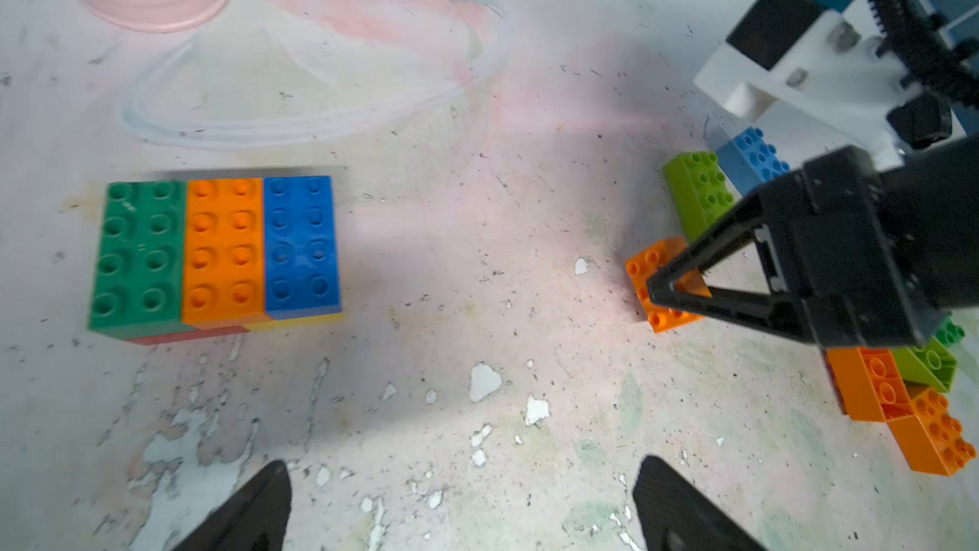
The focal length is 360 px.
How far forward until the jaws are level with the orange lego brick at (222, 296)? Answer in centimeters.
approx. 7.1 centimetres
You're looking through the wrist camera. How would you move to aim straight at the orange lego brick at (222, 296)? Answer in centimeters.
10.5 centimetres to the left, 0.3 centimetres up
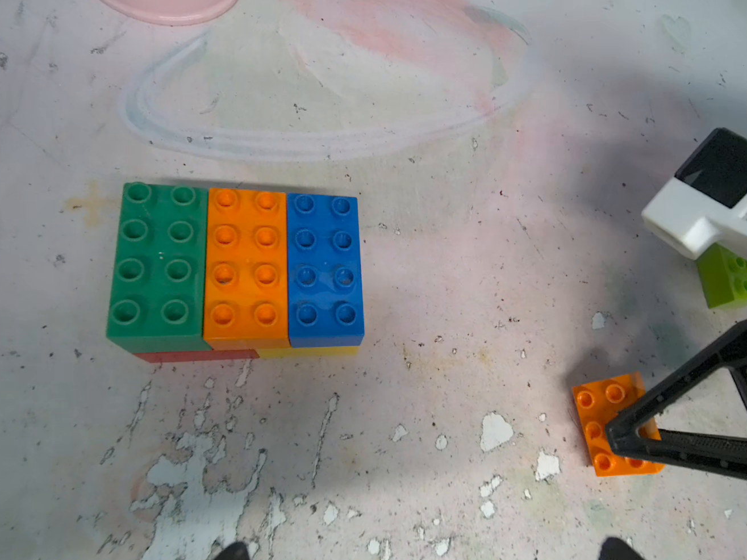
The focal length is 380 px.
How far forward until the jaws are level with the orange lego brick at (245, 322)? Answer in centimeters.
approx. 7.9 centimetres
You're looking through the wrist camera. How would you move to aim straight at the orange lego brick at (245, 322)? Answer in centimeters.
7.3 centimetres to the left, 1.9 centimetres up
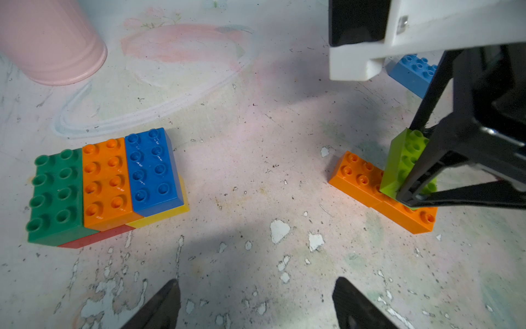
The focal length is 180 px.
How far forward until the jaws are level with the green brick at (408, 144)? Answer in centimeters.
approx. 8.4 centimetres
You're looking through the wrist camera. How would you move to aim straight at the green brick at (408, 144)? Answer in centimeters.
12.5 centimetres to the right, 4.1 centimetres up
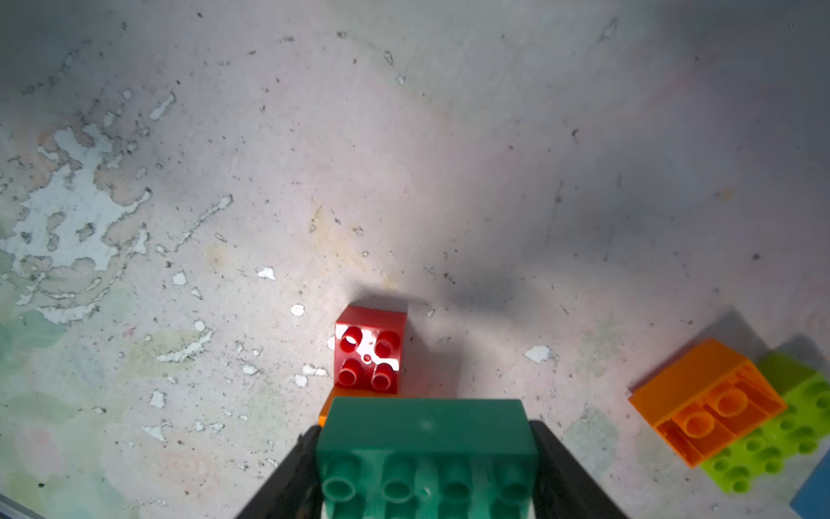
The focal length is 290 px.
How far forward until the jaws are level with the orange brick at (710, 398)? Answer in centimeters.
approx. 3.1 centimetres
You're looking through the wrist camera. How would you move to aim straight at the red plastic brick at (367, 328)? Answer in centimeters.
2.4 centimetres to the left, 0.5 centimetres up
